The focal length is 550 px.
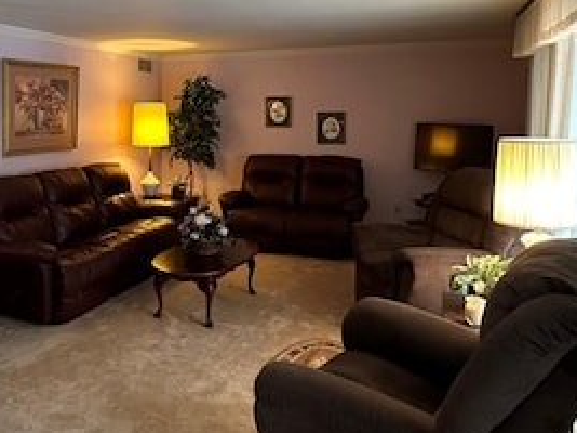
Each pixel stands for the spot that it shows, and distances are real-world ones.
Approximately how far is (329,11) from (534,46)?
4.49ft

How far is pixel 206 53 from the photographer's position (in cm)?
655

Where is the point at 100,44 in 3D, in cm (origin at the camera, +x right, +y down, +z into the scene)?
(-199, -182, 538)

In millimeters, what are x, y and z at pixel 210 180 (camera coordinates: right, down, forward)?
(-1057, -512, 7117)

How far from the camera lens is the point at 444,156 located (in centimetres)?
610

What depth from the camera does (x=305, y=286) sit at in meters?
5.08

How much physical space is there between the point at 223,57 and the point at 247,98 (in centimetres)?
61

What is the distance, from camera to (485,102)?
6120 millimetres

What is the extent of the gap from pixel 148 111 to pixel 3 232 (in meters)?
2.39

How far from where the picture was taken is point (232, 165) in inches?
276

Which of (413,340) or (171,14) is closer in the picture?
(413,340)

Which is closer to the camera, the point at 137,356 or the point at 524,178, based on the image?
the point at 524,178

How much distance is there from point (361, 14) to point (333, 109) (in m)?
2.44

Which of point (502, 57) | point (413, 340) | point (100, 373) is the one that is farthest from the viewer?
point (502, 57)

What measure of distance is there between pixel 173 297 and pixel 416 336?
2626 millimetres

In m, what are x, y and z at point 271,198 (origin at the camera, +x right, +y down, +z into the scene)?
(-0.25, -0.27, 6.50)

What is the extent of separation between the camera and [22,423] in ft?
8.96

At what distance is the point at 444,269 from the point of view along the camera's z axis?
148 inches

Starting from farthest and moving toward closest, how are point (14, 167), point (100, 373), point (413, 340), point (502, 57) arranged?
point (502, 57)
point (14, 167)
point (100, 373)
point (413, 340)

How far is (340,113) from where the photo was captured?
656cm

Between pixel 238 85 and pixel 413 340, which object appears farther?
pixel 238 85

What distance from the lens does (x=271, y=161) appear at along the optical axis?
6.56 metres

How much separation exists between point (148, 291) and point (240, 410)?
204 centimetres
